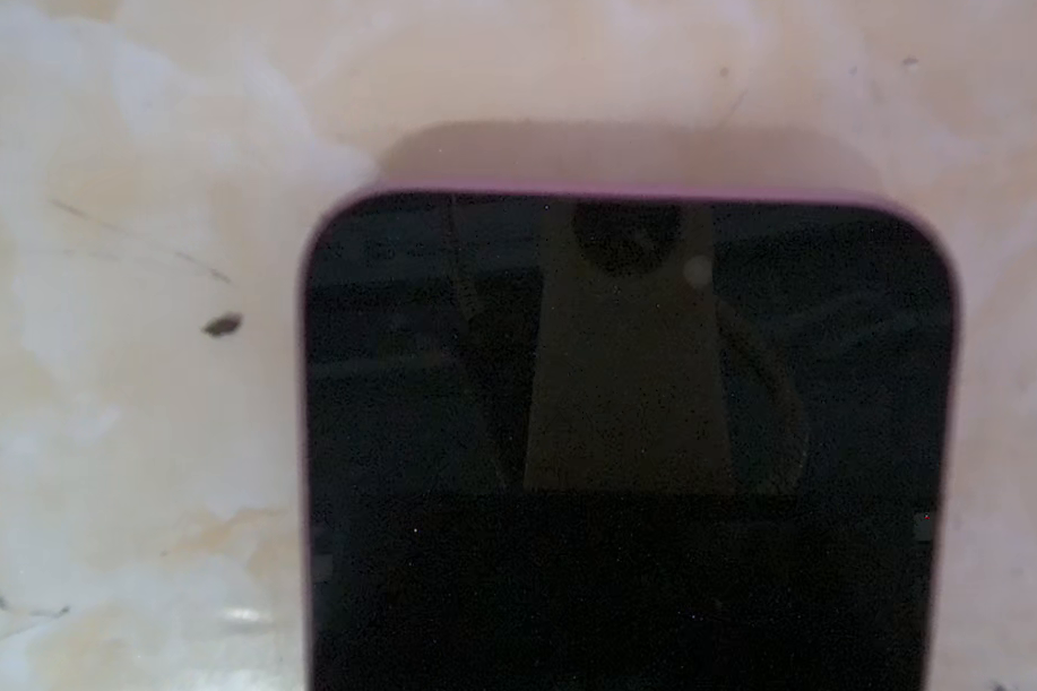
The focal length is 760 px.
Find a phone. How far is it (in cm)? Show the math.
Location: (629, 397)
Endpoints: (310, 623), (927, 623)
Size in pixels = 927 − 310 = 617 px
Real size ≈ 6.9 cm
Depth = focal length × real size / size in pixels = 760 × 6.9 / 617 = 8.5 cm
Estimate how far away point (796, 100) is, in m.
0.088
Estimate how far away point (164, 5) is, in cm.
8.5
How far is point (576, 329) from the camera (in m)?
0.081
